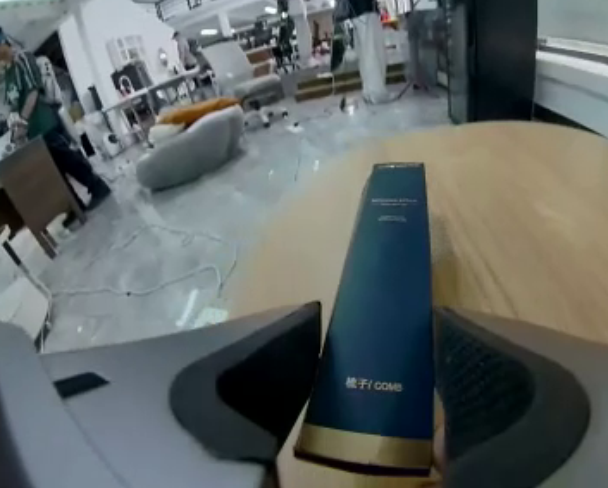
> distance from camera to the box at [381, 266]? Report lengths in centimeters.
11.6cm
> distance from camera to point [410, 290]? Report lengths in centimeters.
10.6cm
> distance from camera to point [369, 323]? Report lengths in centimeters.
10.6cm
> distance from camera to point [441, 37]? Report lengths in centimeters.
163.9cm
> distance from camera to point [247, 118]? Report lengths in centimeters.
235.9cm
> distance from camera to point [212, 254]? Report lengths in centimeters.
110.2cm
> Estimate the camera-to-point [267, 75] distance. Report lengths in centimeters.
229.0cm
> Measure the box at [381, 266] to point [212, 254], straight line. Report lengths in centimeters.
106.6cm
